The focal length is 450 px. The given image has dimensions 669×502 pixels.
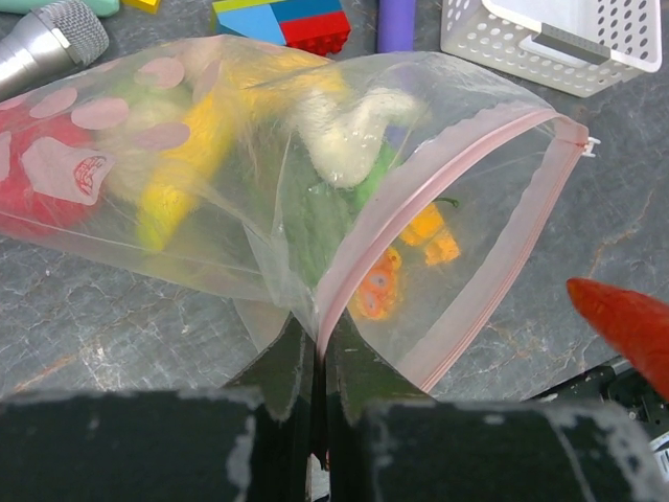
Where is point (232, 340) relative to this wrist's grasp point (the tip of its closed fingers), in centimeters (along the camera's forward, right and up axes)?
(20.8, -7.7, -5.2)

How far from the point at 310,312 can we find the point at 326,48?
0.356 meters

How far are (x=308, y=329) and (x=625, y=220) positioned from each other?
52.2cm

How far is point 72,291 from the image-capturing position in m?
0.327

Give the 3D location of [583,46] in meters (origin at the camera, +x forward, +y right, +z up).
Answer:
(0.415, 0.229, 0.187)

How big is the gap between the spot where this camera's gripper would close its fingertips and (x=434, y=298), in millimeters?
47

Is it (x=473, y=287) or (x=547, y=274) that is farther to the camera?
(x=547, y=274)

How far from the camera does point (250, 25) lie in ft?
1.216

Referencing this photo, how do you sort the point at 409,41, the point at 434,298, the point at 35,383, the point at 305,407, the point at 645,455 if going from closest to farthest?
1. the point at 645,455
2. the point at 305,407
3. the point at 434,298
4. the point at 35,383
5. the point at 409,41

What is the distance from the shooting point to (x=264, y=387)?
0.079m

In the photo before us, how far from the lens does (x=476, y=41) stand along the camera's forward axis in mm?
438

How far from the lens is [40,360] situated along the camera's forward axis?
0.314m

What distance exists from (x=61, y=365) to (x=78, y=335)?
0.024 metres

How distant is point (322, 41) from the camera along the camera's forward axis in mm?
396

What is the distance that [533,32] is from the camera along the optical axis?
0.405 metres

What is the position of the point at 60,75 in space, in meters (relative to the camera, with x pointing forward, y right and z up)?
(0.331, -0.205, 0.131)

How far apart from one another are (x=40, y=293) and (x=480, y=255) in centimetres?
30.8

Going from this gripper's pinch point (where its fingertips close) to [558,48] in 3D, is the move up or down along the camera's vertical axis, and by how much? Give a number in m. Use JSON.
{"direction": "up", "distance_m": 0.207}

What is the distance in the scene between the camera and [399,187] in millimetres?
110

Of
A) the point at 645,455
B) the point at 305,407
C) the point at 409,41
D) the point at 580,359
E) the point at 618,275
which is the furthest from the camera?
the point at 618,275

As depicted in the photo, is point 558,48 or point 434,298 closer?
point 434,298

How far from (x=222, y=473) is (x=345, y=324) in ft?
0.287

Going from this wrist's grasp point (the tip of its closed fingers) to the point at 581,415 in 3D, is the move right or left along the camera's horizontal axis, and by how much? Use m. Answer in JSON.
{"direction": "right", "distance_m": 0.022}

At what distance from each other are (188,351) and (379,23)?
33.8 cm

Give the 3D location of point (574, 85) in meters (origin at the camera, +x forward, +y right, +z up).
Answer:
(0.490, 0.260, 0.180)

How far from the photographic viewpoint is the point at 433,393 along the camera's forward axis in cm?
40.1
